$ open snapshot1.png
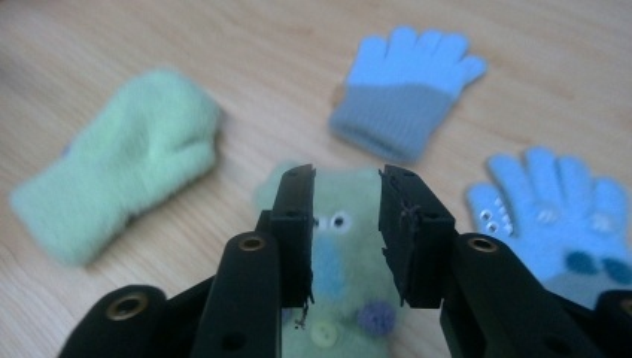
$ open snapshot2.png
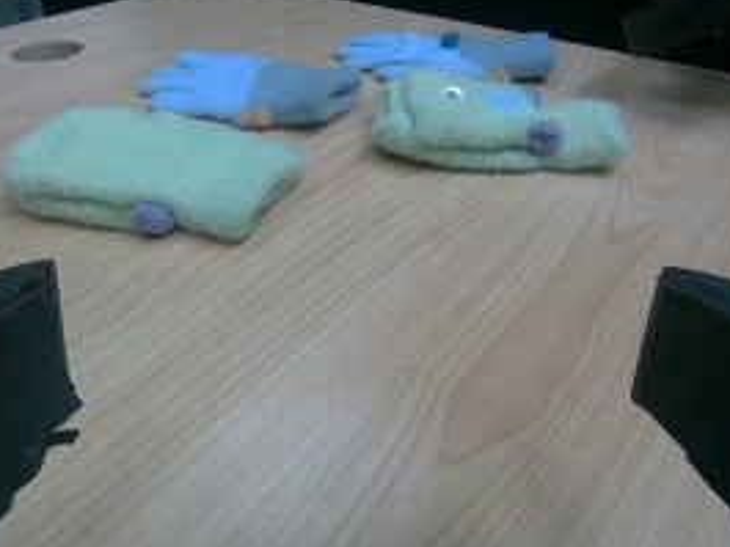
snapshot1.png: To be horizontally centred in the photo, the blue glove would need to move left.
